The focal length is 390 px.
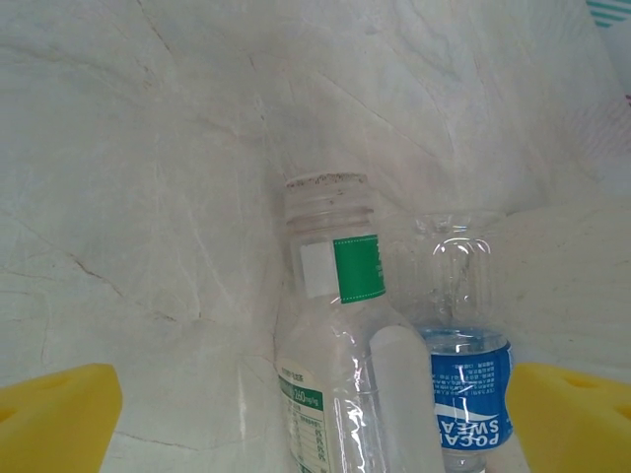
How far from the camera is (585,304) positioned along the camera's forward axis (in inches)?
7.67

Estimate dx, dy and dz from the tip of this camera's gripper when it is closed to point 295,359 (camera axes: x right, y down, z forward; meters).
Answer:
(-0.007, 0.016, 0.071)

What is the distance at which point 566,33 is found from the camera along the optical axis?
0.371 meters

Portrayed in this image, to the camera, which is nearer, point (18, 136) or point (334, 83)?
point (18, 136)

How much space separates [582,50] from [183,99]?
0.415 metres

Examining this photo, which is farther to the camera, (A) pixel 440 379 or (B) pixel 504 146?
(B) pixel 504 146

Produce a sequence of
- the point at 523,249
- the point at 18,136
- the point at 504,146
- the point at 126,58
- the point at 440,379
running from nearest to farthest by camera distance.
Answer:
the point at 18,136 → the point at 126,58 → the point at 440,379 → the point at 523,249 → the point at 504,146

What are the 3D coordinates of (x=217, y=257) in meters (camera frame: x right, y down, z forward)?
(-0.043, 0.009, 0.180)

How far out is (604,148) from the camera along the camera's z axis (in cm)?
40.7

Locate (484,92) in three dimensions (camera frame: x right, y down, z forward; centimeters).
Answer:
(13.5, -11.3, 29.7)

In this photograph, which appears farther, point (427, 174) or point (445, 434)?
point (427, 174)

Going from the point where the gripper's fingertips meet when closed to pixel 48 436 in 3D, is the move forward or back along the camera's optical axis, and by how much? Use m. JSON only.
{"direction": "back", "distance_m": 0.023}

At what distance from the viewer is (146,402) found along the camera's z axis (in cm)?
16.1

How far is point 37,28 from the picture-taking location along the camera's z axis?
14.6 cm

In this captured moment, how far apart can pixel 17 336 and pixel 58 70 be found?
102 mm

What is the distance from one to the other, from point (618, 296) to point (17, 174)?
0.870 ft

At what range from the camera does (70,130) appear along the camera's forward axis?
15.1 centimetres

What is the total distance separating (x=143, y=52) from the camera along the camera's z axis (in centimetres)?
16.6

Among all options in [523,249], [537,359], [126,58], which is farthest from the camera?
[523,249]

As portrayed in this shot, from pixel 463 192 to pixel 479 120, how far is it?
0.198 ft

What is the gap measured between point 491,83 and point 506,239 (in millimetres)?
129

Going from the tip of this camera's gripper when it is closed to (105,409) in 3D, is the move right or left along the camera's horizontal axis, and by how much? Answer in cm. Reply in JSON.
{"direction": "left", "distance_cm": 4.7}

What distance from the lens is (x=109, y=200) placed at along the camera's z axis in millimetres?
157

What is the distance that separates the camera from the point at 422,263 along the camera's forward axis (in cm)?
25.2

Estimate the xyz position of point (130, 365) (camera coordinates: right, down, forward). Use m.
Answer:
(-0.074, 0.053, 0.159)

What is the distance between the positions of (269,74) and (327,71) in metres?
0.038

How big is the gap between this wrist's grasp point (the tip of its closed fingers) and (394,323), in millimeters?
84
